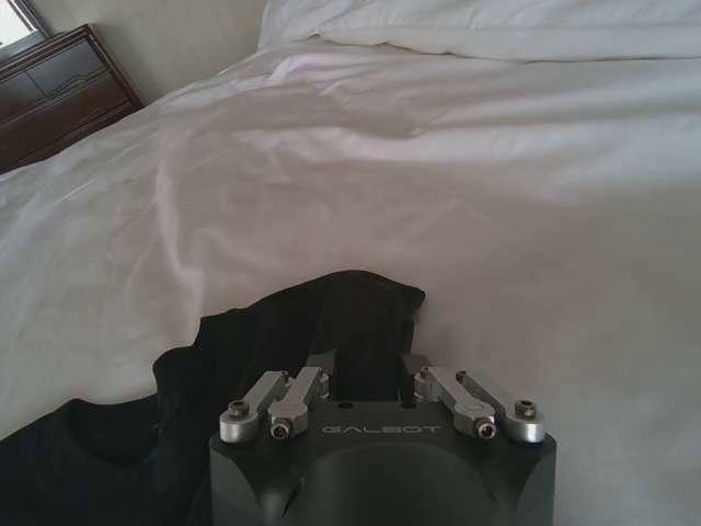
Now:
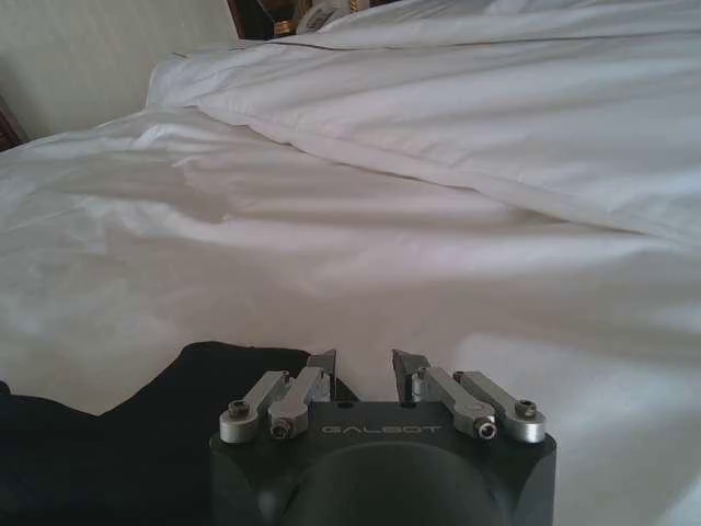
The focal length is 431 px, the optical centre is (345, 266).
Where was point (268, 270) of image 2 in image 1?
[487, 180]
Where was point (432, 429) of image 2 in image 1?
on the gripper
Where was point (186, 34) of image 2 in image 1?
out of view
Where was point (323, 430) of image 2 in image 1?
on the gripper
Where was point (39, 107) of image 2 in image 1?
[151, 70]
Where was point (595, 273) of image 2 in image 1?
out of view
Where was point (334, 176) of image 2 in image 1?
[534, 74]
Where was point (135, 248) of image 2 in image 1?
[318, 174]
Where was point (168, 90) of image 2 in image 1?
[286, 24]
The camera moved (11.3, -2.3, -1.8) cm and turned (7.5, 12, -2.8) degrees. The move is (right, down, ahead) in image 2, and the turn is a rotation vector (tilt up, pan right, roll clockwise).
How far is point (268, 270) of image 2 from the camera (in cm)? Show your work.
Same point in image 1: (487, 180)
Lens distortion: small
Corrected for the turn = (487, 180) rotated by (-7.5, -12, 2.8) degrees = (393, 245)
Disparity in x = 393 - 268 = 125 px
Pixels from centre = 393 - 345 = 48 px
Depth = (focal length * move right - pixels from centre * move ahead) / disparity = (431 * 11.3 - 48 * (-1.8)) / 125 = (4870.3 - (-86.4)) / 125 = 4956.7 / 125 = 39.7 cm
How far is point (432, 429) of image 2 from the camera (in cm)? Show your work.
Same point in image 1: it moves with the camera, so can't triangulate
Depth by eye: about 12.6 cm
